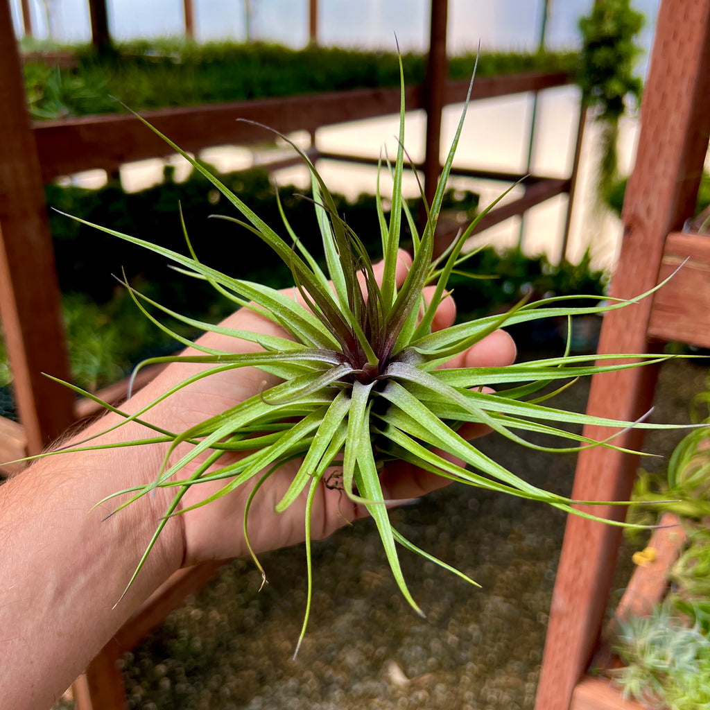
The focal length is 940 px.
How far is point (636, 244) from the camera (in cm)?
42.6
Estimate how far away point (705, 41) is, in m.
0.399
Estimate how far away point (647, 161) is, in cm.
41.9
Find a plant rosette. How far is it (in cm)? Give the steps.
Position in the image: (361, 371)
Edge pixels: (76, 387), (659, 358)
Size in the image = sqrt((659 - 76)^2 + (387 - 358)^2) = 584 px
Physical size: about 23.0 cm
Distance = focal length * physical size / size in the image = 940 * 23.0 / 584 = 37.0 cm
